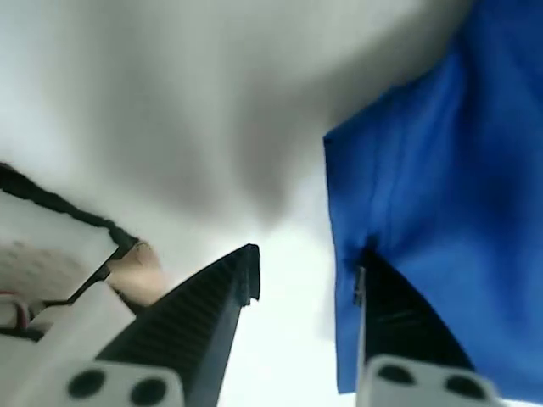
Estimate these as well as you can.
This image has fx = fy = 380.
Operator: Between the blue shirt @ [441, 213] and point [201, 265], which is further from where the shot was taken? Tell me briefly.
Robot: That would be point [201, 265].
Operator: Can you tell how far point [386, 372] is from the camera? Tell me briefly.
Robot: 7.6 cm, roughly.
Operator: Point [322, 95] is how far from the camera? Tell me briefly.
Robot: Close to 10.0 cm.
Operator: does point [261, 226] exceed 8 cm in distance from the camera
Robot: yep
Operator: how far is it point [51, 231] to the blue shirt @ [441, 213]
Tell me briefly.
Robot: My estimate is 13.4 cm.
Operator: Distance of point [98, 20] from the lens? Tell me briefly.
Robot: 10.3 cm, roughly.
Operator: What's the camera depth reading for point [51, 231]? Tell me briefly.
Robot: Point [51, 231] sits about 14.1 cm away.
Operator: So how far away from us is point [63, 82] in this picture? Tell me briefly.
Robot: 11.6 cm.
